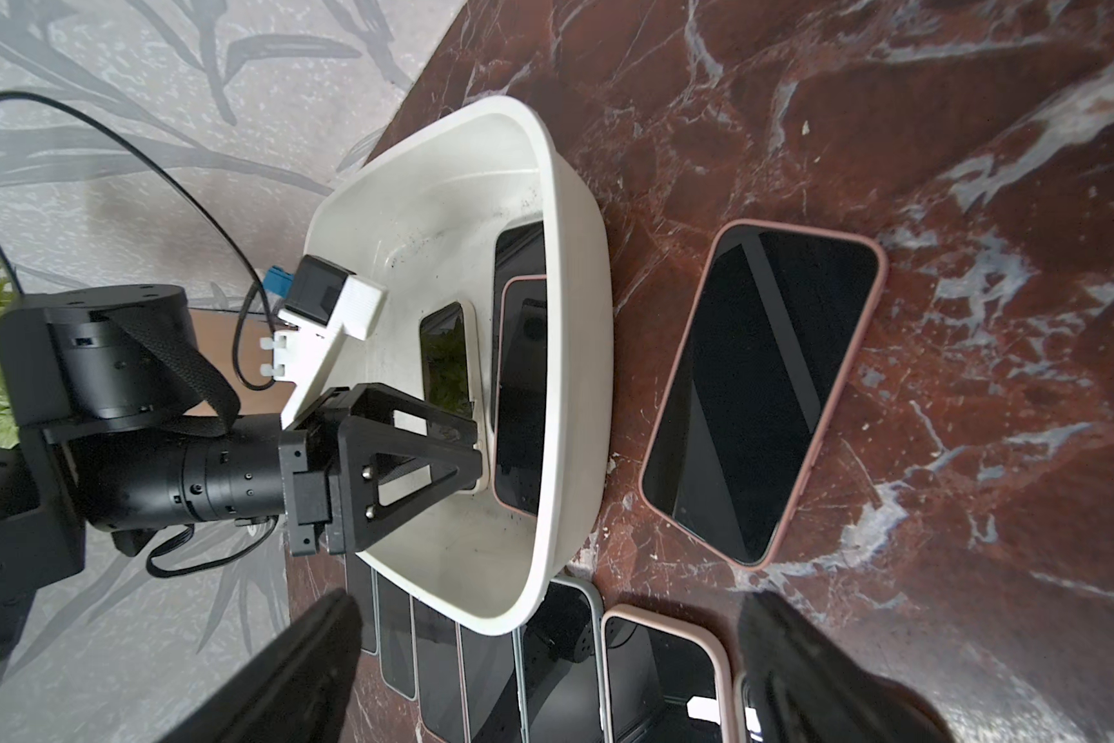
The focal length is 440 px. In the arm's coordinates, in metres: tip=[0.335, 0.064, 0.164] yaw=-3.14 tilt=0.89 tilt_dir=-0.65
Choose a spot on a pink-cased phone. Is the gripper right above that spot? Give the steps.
Pink-cased phone: pixel (753, 222)
Spot straight below the gripper: (778, 482)
Error right in the picture ≈ -0.011 m
Error up in the picture ≈ 0.117 m
Picture right, in the arm's axes = (cos(yaw), sin(yaw)) = (cos(-3.14), sin(-3.14)) = (-1.000, -0.002)
Picture up, in the arm's axes = (-sin(yaw), cos(yaw)) = (0.002, -1.000)
Move = error right * picture right + error up * picture up = -0.011 * (-1.000, -0.002) + 0.117 * (0.002, -1.000) = (0.011, -0.117) m
Target = tip + move = (0.335, 0.064) + (0.011, -0.117) = (0.346, -0.053) m
Length of the move = sqrt(0.011^2 + (-0.117)^2) = 0.118 m
Lined up (within 0.02 m)? 0.118 >= 0.02, so no
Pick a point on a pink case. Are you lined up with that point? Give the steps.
Pink case: pixel (505, 505)
Spot straight below the gripper: (778, 482)
Error right in the picture ≈ -0.171 m
Error up in the picture ≈ -0.041 m
Picture right, in the arm's axes = (cos(yaw), sin(yaw)) = (cos(-3.14), sin(-3.14)) = (-1.000, -0.002)
Picture up, in the arm's axes = (-sin(yaw), cos(yaw)) = (0.002, -1.000)
Move = error right * picture right + error up * picture up = -0.171 * (-1.000, -0.002) + (-0.041) * (0.002, -1.000) = (0.171, 0.041) m
Target = tip + move = (0.335, 0.064) + (0.171, 0.041) = (0.506, 0.105) m
Length of the move = sqrt(0.171^2 + 0.041^2) = 0.176 m
Lined up (within 0.02 m)? 0.176 >= 0.02, so no
